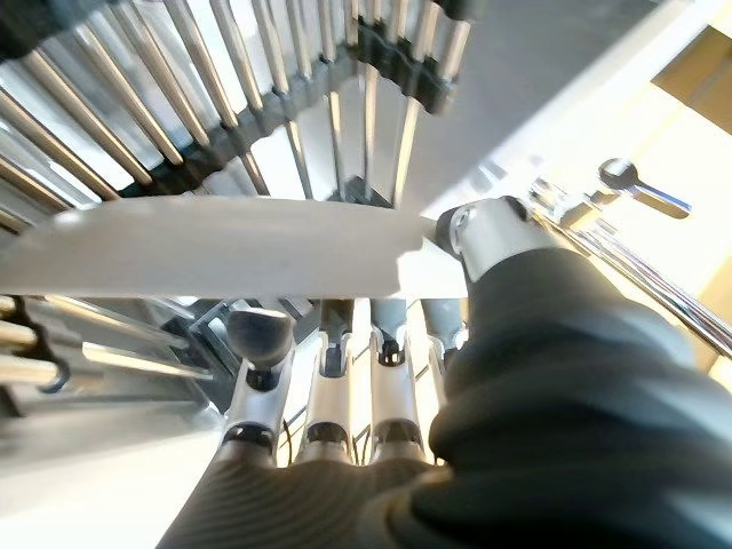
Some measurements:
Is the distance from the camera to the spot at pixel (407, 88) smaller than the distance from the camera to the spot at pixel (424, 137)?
Yes.
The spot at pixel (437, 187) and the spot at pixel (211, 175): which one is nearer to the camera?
The spot at pixel (211, 175).
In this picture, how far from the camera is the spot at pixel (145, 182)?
Approx. 6.2 inches.
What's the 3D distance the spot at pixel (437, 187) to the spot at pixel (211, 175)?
Approx. 6.6 inches.
